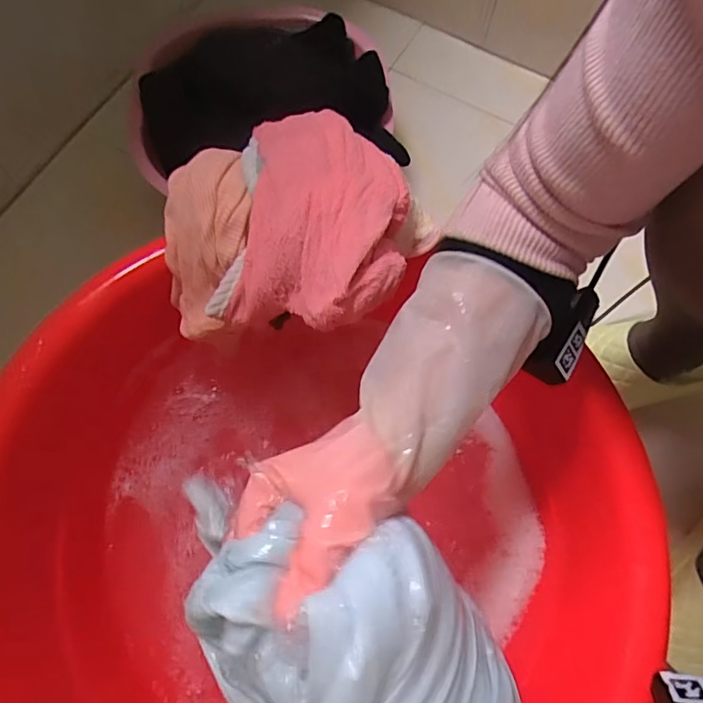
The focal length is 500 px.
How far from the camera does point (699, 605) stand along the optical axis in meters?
0.500

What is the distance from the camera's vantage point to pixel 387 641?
208mm

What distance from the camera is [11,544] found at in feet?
1.319

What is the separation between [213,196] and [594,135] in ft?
0.932

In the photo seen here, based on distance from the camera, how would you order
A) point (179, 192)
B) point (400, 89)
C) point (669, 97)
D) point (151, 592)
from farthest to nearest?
point (400, 89) → point (151, 592) → point (179, 192) → point (669, 97)

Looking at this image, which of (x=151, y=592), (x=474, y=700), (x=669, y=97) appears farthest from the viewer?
(x=151, y=592)

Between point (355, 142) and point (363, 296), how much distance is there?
143 millimetres

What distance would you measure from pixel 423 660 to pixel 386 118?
59.1cm

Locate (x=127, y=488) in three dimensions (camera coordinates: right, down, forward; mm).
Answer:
(-230, 141, 517)

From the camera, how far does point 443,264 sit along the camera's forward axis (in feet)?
1.059

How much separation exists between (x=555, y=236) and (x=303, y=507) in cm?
21.7

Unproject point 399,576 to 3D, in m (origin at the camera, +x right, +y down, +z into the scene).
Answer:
(0.021, 0.100, 0.223)

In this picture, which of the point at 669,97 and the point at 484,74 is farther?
the point at 484,74

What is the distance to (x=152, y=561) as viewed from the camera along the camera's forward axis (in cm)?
51.6

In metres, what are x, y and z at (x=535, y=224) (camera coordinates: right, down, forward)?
(0.113, -0.078, 0.309)

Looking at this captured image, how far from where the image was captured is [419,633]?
216mm

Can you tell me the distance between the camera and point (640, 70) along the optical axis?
21.2 cm

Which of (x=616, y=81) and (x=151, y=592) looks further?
(x=151, y=592)

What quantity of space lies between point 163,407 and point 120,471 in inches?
3.08

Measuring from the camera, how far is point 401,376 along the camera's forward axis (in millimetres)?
301

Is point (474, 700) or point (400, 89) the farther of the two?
point (400, 89)

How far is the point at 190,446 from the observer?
1.729ft

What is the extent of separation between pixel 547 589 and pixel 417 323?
12.20 inches
